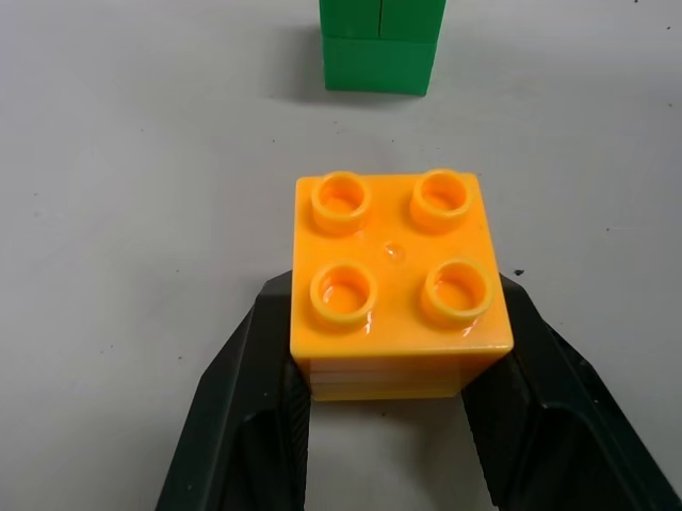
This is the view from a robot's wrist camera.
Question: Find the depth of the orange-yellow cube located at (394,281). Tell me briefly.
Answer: 6.9 cm from the camera.

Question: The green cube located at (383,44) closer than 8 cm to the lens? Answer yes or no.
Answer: no

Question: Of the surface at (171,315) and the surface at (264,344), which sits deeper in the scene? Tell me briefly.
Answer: Probably the surface at (171,315).

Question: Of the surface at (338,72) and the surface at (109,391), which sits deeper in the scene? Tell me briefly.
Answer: The surface at (338,72) is the farther one.

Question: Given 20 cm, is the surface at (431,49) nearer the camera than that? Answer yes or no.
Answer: yes

